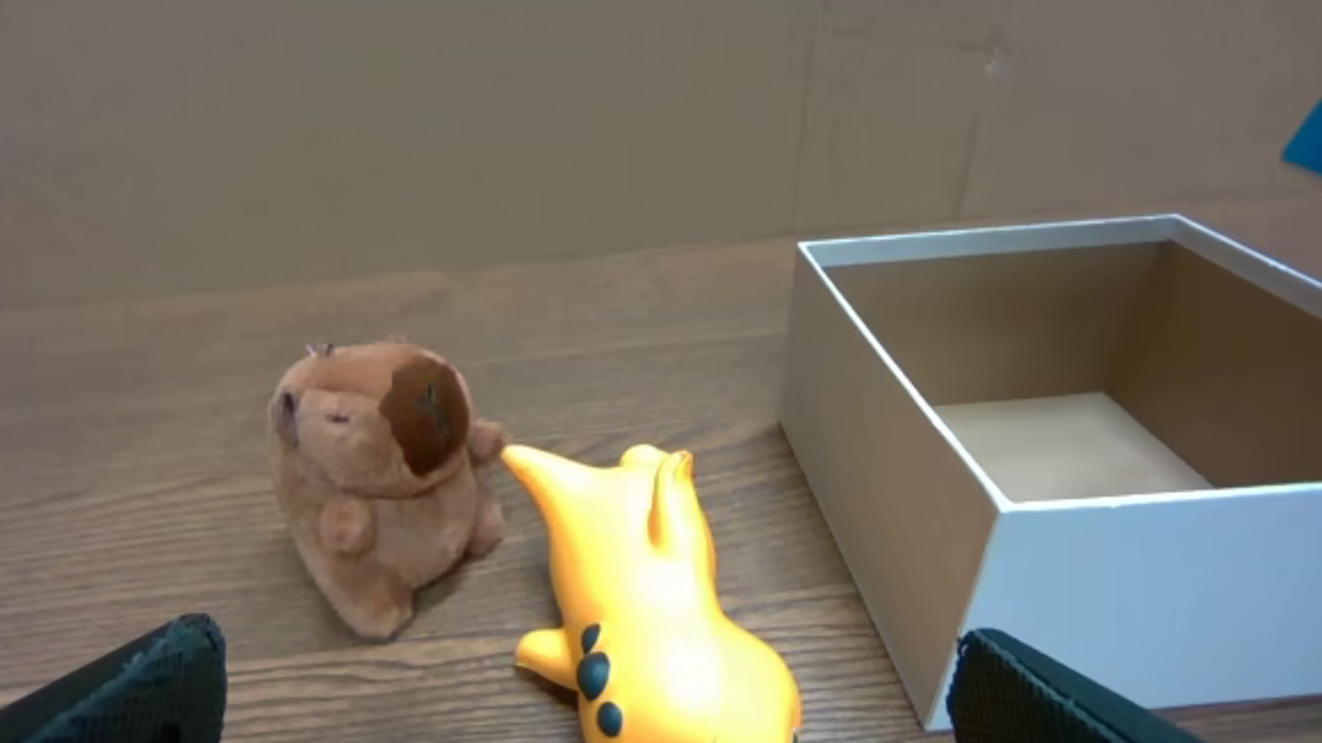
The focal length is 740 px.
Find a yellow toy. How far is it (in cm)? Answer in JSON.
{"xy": [680, 682], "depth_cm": 20.1}
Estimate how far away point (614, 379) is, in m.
0.451
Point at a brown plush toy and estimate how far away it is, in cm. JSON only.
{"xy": [381, 445], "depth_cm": 25.7}
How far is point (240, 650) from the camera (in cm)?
29.6
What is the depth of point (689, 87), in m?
0.545
